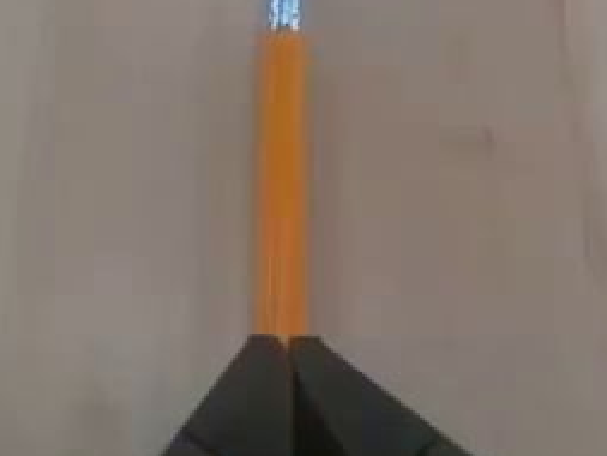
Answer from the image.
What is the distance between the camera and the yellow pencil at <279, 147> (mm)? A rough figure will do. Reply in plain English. 104 mm from the camera.
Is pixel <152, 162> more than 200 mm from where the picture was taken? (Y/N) N
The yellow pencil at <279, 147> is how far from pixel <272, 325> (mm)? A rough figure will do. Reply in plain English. Just about 24 mm.
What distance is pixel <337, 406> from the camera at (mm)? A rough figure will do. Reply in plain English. It's about 87 mm away.
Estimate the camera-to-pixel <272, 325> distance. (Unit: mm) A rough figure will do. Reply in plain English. The depth is 97 mm.
